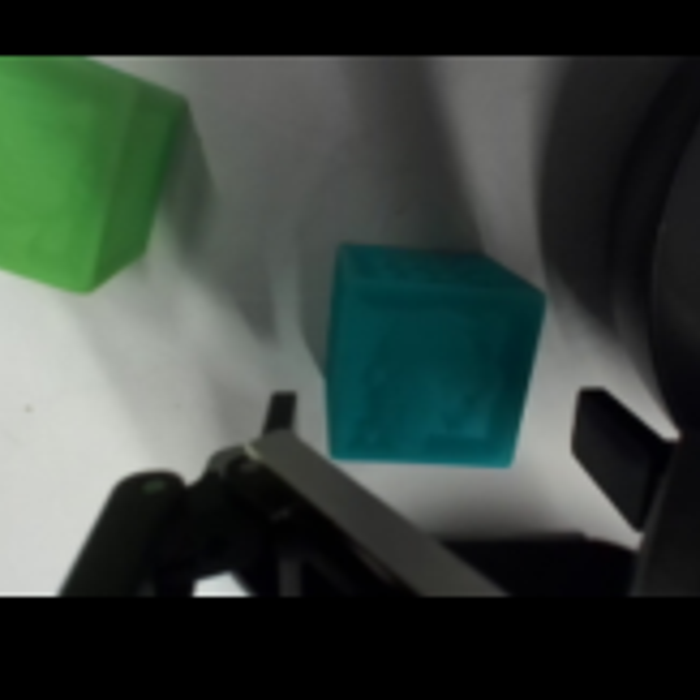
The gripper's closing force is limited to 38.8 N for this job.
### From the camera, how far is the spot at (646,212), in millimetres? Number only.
131

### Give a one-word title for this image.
Cubes

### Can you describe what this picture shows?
A dark robotic gripper is positioned around a teal cube on a pale surface, with a bright green block off to the upper left.

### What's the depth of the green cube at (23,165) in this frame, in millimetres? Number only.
123

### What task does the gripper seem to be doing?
Picking up a block

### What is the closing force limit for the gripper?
38.8 N

